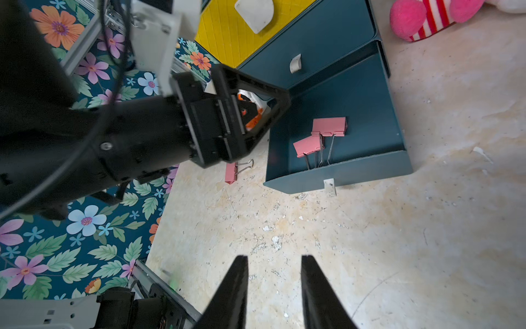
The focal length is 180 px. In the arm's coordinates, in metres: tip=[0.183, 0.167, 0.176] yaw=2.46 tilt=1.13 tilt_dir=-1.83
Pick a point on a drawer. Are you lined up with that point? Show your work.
Drawer: pixel (333, 28)
Spot straight below the gripper: (371, 269)
Gap right in the image ≈ 0.046 m, ignoring height (the point only appears left of the landing spot because of the viewpoint)
Gap up in the image ≈ 0.227 m
Image right, in the arm's axes = (cos(yaw), sin(yaw)) = (cos(2.46), sin(2.46)) = (-0.777, 0.630)
Image up, in the arm's axes = (-sin(yaw), cos(yaw)) = (-0.630, -0.777)
Move = gap right × image right + gap up × image up = 0.046 × (-0.777, 0.630) + 0.227 × (-0.630, -0.777) = (-0.179, -0.147) m
Target = tip + move = (0.183, 0.167) + (-0.179, -0.147) = (0.004, 0.020) m
Length of the move = √((-0.179)² + (-0.147)²) = 0.232 m
Lined up (within 0.02 m)? 0.232 ≥ 0.02, so no
